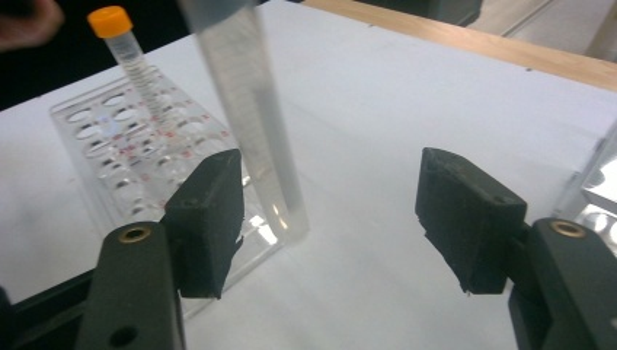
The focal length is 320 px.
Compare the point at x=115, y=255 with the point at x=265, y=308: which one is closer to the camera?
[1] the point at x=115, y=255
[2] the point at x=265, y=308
1
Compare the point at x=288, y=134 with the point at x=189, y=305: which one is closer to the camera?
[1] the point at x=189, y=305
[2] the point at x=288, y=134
1
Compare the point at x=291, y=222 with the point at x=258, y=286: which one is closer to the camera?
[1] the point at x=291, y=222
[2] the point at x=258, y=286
2
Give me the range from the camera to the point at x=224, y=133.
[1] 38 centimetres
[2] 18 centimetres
2
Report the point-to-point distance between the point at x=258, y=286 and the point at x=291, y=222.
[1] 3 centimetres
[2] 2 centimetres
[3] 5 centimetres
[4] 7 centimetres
3
